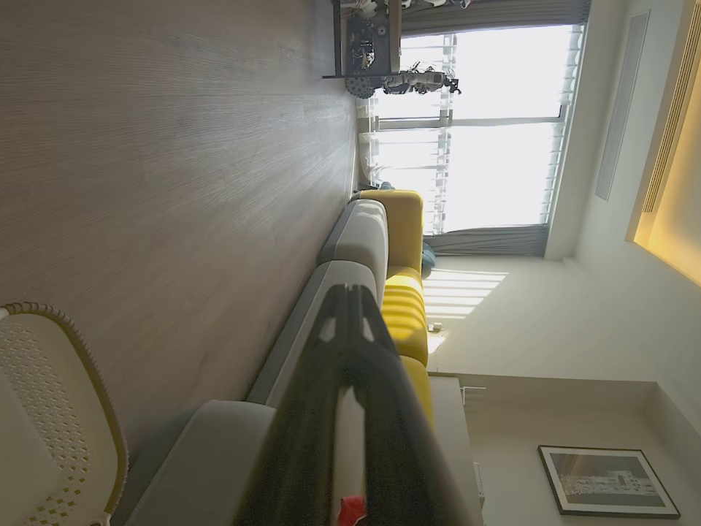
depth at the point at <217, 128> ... 92.0 cm
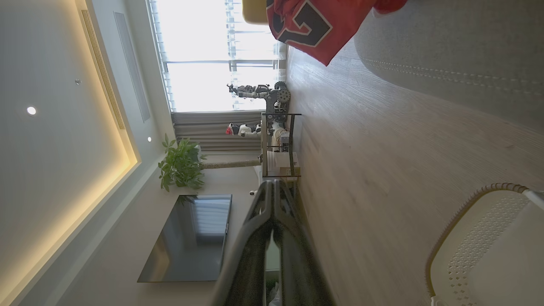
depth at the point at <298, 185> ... 256.5 cm
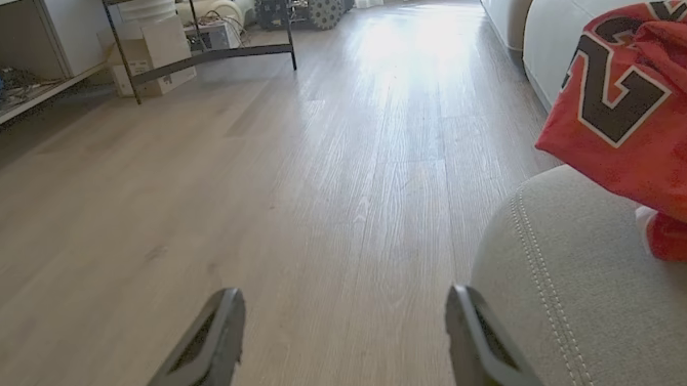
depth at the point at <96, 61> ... 213.2 cm
